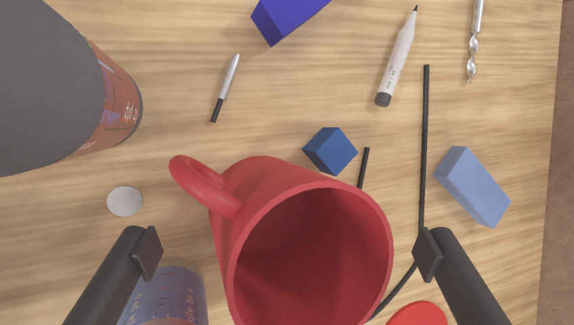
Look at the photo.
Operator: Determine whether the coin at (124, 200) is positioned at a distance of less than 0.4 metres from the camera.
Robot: Yes.
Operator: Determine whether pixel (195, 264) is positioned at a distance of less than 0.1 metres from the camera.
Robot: No.
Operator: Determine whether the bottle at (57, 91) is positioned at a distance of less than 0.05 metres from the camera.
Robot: No.
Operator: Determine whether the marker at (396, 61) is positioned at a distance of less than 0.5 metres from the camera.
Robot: Yes.
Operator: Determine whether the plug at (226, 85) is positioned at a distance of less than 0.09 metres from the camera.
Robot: No.
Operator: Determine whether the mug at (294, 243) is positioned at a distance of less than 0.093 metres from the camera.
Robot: No.
